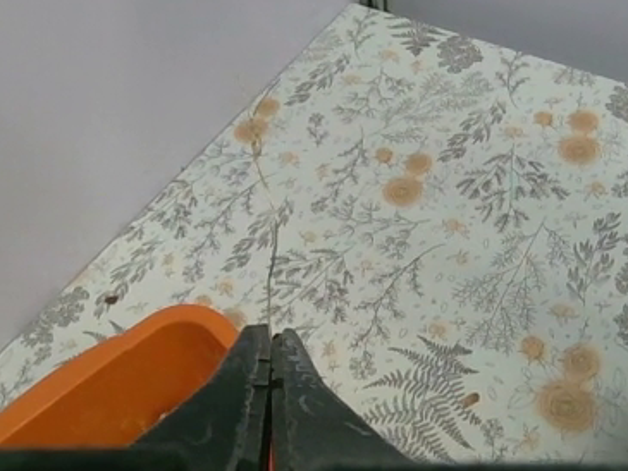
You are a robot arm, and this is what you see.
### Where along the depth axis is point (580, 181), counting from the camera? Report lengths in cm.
67.4

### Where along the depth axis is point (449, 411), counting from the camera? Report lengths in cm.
55.3

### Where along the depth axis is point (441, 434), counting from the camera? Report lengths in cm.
54.3

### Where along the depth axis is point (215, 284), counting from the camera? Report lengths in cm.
66.5

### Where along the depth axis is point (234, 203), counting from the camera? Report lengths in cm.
72.5

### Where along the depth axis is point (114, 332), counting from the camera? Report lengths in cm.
64.9

